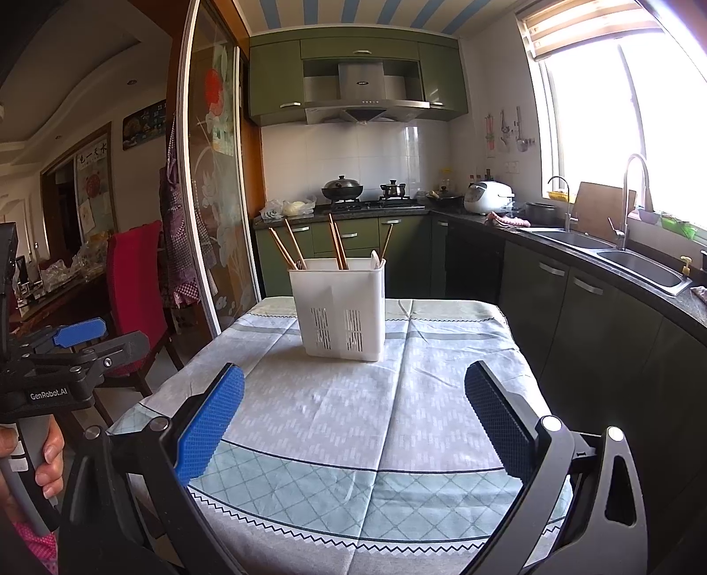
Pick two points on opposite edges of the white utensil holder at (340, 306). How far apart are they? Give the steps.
Real span ≈ 13.9 cm
Opposite edges: (296, 309), (384, 309)
Span in the image = 384 - 296 = 88 px
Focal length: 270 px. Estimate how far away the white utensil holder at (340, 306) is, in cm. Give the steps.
Depth = focal length × real span / span in the image = 270 × 13.9 / 88 = 42.6 cm
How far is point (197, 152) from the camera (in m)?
0.93
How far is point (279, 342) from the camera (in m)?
0.51
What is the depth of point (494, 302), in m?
1.21
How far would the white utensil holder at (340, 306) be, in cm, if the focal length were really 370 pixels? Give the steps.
Depth = focal length × real span / span in the image = 370 × 13.9 / 88 = 58.4 cm
